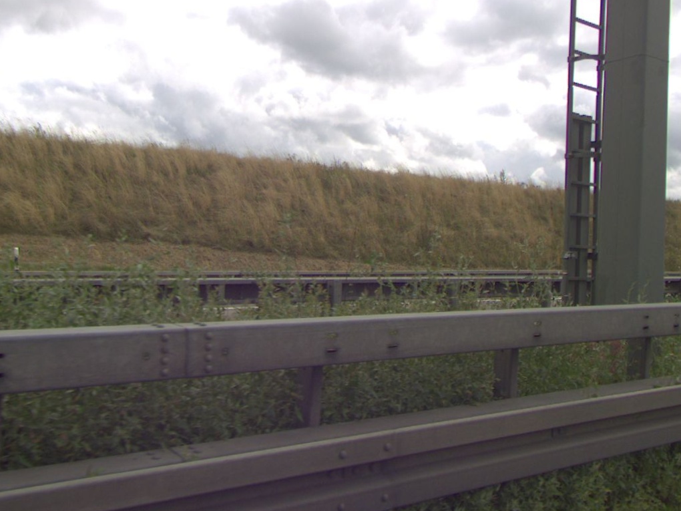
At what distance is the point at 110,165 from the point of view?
85.2 feet

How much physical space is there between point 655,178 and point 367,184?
29.5m

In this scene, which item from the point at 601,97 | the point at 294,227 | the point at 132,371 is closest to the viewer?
the point at 132,371

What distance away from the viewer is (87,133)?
27315mm

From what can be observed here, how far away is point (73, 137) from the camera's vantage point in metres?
26.9

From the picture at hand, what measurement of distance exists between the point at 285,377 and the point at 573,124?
4.52 metres

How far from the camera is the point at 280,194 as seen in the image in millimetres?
30039

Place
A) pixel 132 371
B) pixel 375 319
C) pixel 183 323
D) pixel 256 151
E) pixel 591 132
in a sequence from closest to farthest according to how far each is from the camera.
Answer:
pixel 132 371 < pixel 183 323 < pixel 375 319 < pixel 591 132 < pixel 256 151

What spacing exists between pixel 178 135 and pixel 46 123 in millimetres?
6454

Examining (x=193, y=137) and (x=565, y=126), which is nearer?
(x=565, y=126)

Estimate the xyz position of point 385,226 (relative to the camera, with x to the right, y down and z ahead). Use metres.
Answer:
(2.07, -1.32, 32.15)

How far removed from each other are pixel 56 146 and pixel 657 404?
84.4 feet

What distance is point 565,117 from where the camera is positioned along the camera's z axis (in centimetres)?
622

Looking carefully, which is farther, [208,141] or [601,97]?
[208,141]

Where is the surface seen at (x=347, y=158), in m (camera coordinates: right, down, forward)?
(0.30, -5.16, 36.82)

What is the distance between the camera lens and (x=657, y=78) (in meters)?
5.88

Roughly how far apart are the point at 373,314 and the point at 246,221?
73.7 feet

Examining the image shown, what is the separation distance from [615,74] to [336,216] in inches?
972

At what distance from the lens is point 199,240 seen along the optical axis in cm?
2475

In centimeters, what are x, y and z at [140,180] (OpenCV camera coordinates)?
(-832, -301, 2644)

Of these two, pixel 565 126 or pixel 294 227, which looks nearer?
pixel 565 126

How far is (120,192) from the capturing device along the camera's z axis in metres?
24.9

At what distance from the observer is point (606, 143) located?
588 cm
